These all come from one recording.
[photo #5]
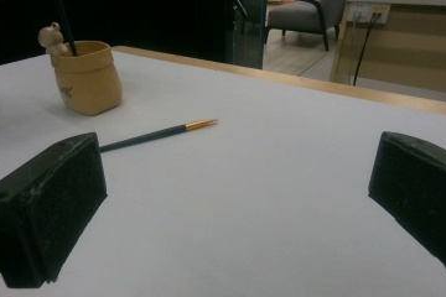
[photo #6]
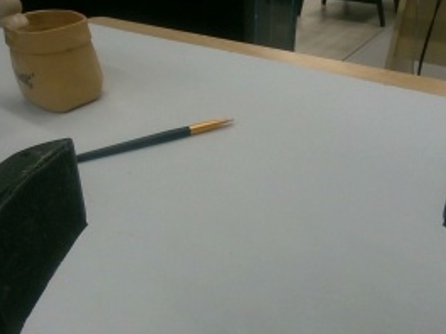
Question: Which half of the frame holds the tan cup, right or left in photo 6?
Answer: left

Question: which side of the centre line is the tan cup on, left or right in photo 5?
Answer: left

